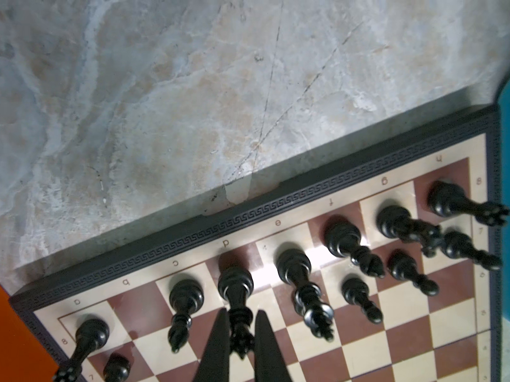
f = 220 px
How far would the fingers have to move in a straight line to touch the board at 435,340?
About 15.8 cm.
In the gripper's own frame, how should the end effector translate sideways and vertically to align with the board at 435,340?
14.0 cm right and 6.5 cm down.
